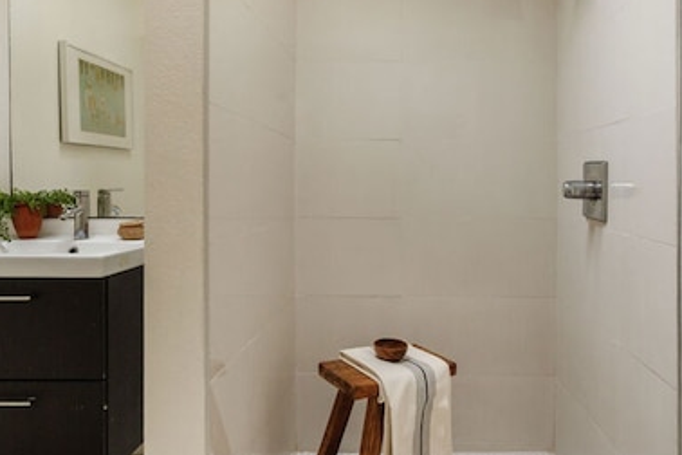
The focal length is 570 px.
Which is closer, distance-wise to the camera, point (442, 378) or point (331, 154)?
point (442, 378)

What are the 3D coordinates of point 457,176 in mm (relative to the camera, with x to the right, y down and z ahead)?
(435, -192, 2089)

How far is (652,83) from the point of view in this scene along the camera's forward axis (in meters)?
1.21

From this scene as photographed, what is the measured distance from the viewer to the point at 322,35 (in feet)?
6.84

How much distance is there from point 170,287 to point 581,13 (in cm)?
144

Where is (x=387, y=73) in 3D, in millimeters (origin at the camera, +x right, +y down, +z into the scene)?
(173, -570, 2072)

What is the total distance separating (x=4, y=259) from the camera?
1.67m

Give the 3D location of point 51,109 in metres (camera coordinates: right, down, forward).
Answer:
(-1.07, -0.44, 2.20)

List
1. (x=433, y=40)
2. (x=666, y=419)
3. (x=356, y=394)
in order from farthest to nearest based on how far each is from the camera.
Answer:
1. (x=433, y=40)
2. (x=356, y=394)
3. (x=666, y=419)

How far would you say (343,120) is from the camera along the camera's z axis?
82.8 inches

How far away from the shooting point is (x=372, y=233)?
2132 millimetres

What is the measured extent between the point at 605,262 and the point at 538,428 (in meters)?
0.87

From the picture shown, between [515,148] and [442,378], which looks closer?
[442,378]

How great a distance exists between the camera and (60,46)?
85.8 inches

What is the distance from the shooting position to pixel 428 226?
2114 mm

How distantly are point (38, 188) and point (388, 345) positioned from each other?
1442 mm

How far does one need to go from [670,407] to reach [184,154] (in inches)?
43.9

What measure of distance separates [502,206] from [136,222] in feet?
4.38

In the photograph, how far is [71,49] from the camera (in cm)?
217

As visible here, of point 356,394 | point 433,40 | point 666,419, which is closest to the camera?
point 666,419

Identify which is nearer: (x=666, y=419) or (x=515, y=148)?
(x=666, y=419)

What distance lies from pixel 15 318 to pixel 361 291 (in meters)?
1.09

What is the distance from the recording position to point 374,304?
7.08 ft
